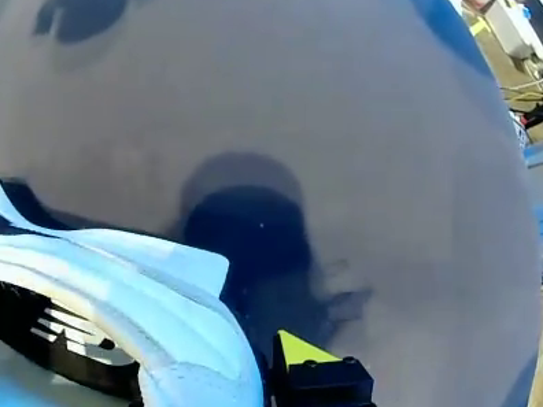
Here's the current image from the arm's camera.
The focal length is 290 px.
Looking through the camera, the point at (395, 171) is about 17.4 centimetres away.
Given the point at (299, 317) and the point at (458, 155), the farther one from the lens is the point at (458, 155).
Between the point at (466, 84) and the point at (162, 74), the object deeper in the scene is the point at (466, 84).
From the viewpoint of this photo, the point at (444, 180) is 17.8 centimetres away.
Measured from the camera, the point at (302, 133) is 17.1 centimetres away.
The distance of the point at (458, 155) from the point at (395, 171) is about 6.3 centimetres.
